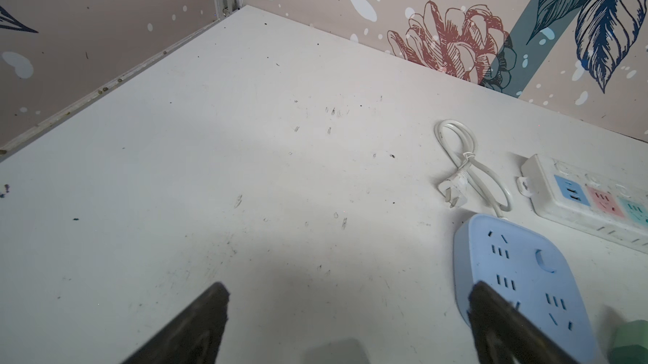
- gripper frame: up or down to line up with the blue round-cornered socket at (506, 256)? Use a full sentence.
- In the gripper's frame, the vertical direction toward the blue round-cornered socket at (506, 256) is down.
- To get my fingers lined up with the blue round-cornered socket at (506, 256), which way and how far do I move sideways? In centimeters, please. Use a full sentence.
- The side offset from the fingertips to the blue round-cornered socket at (506, 256) works out to 14.2 cm to the right.
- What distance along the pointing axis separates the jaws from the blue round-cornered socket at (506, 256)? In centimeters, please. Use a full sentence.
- Measured along the approach axis, the fingertips are short of the blue round-cornered socket at (506, 256) by 9.0 cm.
